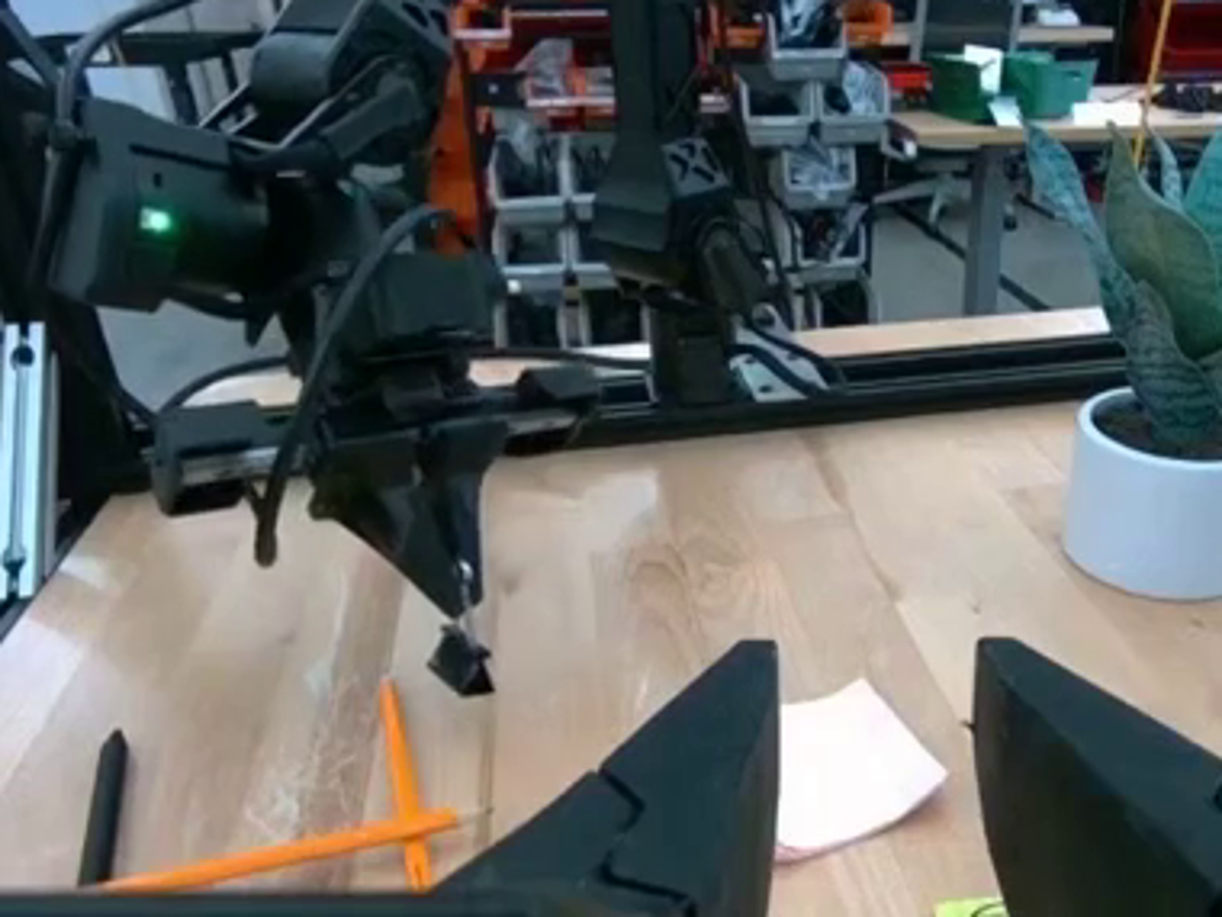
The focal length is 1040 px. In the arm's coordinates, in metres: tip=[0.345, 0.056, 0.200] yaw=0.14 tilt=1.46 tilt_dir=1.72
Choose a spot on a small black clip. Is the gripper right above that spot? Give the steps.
Small black clip: at (464, 667)
Spot straight below the gripper: below the image
Error right in the image: about -0.147 m
Error up in the image: about 0.265 m
Image right, in the arm's axes = (cos(yaw), sin(yaw)) = (cos(0.14), sin(0.14)) = (0.990, 0.140)
Image up, in the arm's axes = (-sin(yaw), cos(yaw)) = (-0.140, 0.990)
Move = error right * image right + error up * image up = -0.147 * (0.990, 0.140) + 0.265 * (-0.140, 0.990) = (-0.183, 0.242) m
Goal = tip + move = (0.345, 0.056) + (-0.183, 0.242) = (0.162, 0.298) m
Distance to move = sqrt((-0.183)^2 + 0.242^2) = 0.303 m
Lined up (within 0.02 m)? 0.303 >= 0.02, so no
